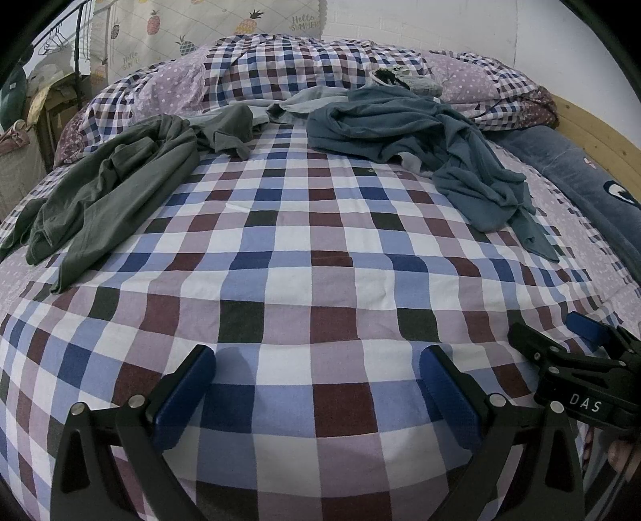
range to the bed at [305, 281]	0.143 m
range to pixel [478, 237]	0.191 m
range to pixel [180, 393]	0.069 m
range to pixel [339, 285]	0.142 m
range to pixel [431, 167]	0.256 m
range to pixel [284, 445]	0.075 m
